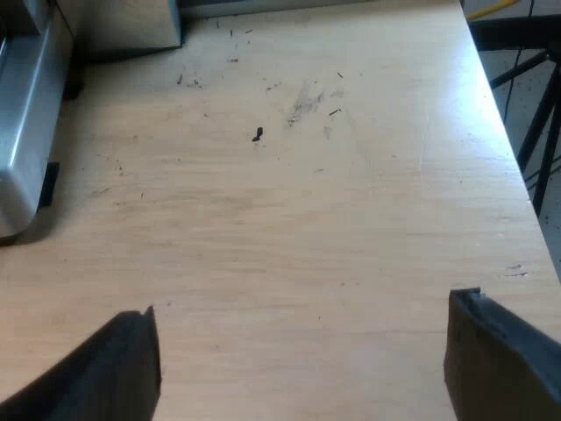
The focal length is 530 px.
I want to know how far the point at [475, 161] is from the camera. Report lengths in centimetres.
33.8
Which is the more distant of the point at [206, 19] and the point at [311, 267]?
point at [206, 19]
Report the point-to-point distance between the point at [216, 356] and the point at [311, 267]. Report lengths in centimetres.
7.1
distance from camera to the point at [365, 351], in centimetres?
27.6
